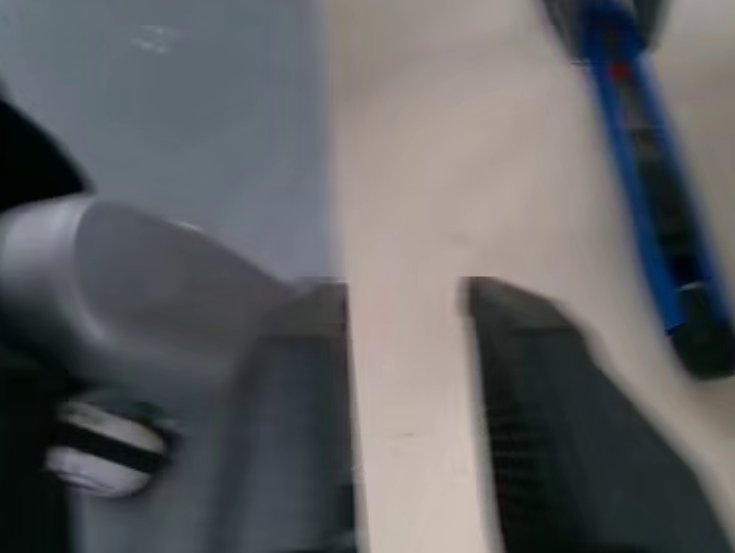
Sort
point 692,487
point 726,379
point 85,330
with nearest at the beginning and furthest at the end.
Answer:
point 692,487 → point 726,379 → point 85,330

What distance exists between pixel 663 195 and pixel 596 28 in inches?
2.15

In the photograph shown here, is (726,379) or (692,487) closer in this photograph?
(692,487)

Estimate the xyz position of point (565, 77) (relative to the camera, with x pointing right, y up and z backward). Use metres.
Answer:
(0.055, 0.055, -0.211)

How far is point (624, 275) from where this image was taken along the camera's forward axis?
0.591ft

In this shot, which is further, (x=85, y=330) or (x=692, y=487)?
(x=85, y=330)

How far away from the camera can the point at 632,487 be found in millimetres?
64

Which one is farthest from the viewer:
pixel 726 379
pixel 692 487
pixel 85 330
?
pixel 85 330

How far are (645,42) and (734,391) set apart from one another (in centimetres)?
9.3

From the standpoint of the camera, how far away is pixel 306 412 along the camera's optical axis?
0.217 ft

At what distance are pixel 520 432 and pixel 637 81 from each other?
5.91 inches

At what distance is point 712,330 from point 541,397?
0.342 ft

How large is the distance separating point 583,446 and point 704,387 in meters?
0.111

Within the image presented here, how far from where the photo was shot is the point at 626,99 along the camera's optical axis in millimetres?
193

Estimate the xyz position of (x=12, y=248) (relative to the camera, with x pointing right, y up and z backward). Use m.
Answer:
(-0.163, 0.013, -0.353)

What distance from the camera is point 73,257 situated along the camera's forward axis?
34.6cm

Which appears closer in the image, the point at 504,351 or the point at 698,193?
the point at 504,351

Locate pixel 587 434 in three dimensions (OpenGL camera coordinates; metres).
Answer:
(0.019, -0.014, -0.068)

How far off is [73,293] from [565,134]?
0.239 meters

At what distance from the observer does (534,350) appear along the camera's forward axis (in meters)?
0.077

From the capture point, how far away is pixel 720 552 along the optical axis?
0.061 m

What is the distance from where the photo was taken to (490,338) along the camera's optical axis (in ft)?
0.263

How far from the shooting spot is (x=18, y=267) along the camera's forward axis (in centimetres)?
34.9
